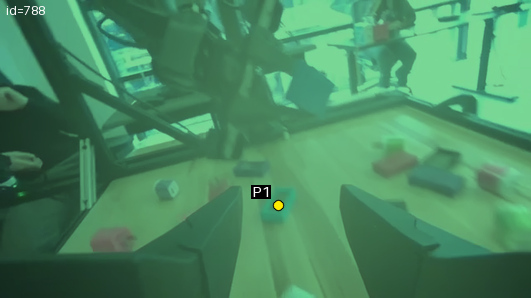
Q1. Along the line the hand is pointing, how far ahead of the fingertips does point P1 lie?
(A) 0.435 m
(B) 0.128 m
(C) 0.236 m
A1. (C)

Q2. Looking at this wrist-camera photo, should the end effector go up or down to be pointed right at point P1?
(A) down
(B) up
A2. (A)

